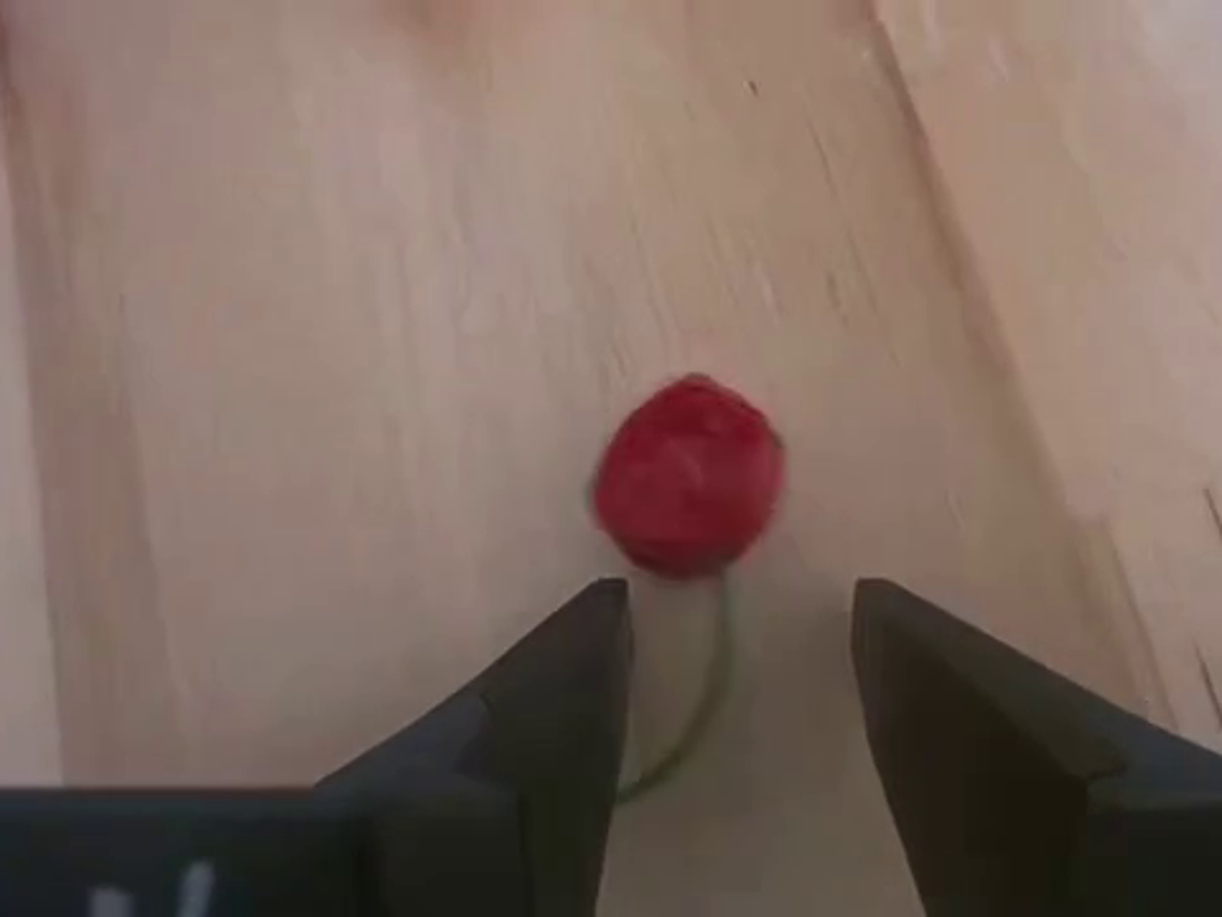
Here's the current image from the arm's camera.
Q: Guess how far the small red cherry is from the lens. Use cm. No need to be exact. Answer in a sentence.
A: The camera is 10cm from the small red cherry.
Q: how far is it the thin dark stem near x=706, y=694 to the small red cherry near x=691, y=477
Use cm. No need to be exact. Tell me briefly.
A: Around 3cm.
